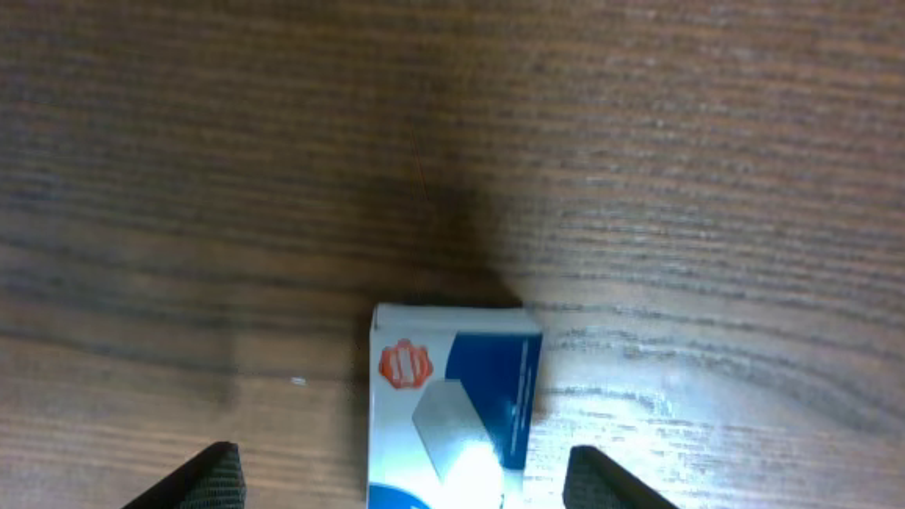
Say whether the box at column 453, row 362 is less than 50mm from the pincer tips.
yes

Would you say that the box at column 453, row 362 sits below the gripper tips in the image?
no

